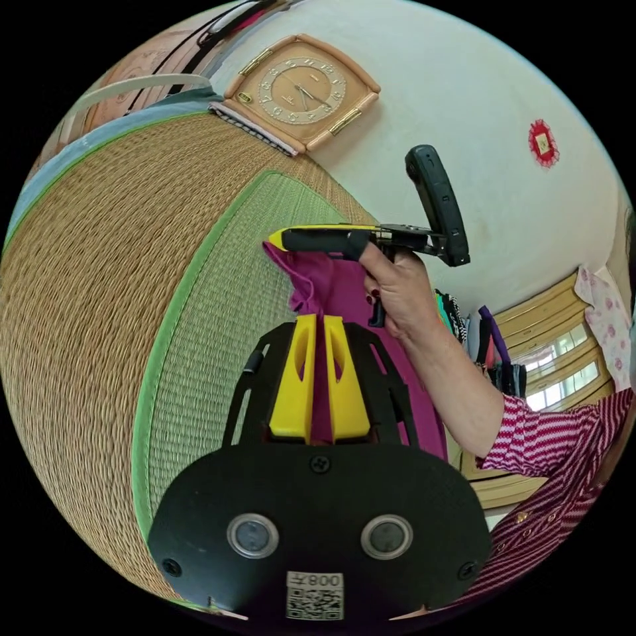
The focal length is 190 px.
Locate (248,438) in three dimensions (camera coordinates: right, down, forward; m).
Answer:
(-0.026, 0.041, 0.058)

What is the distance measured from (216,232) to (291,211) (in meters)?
0.215

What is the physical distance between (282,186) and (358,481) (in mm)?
550

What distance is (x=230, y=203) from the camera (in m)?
0.267

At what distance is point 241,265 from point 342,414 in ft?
0.804

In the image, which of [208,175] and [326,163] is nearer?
[208,175]

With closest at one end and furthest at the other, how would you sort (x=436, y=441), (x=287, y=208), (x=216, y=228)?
(x=216, y=228), (x=287, y=208), (x=436, y=441)

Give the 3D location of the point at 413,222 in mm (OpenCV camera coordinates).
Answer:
(509, -560, 861)

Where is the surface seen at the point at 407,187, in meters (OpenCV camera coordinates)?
(0.416, -0.654, 0.696)

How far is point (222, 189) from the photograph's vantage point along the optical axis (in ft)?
0.864

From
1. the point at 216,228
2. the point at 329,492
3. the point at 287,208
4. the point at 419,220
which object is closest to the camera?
the point at 329,492

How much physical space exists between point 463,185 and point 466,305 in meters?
1.254

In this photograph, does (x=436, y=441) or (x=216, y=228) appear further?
(x=436, y=441)

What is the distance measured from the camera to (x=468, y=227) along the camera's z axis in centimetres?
80.2

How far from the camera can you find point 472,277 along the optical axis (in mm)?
1163

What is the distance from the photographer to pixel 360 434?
6.2 cm

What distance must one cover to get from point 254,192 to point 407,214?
84.3 centimetres

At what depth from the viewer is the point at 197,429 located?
138 mm

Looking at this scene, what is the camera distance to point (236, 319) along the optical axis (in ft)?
0.704

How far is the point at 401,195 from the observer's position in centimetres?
73.7

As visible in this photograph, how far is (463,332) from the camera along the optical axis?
1.049 m

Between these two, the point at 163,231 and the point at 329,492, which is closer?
the point at 329,492

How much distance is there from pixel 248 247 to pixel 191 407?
233 mm
